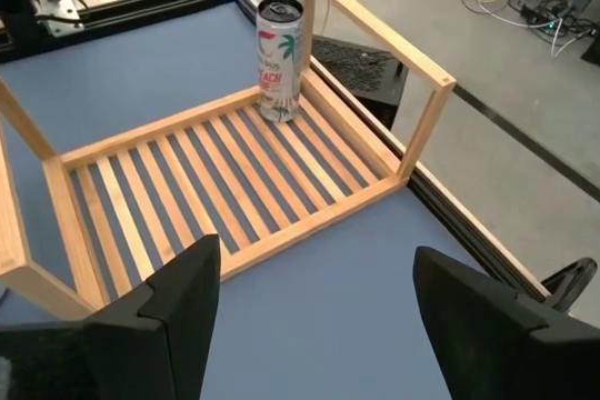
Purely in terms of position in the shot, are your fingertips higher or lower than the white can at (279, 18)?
In the shot, the fingertips appear lower than the white can at (279, 18).
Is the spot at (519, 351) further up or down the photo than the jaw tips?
The spot at (519, 351) is further down in the photo.
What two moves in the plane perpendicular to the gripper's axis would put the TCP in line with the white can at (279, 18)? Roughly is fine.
You'd move 1 in left and 4 in up.
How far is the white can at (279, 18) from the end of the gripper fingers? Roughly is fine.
Around 15 in to the white can at (279, 18).
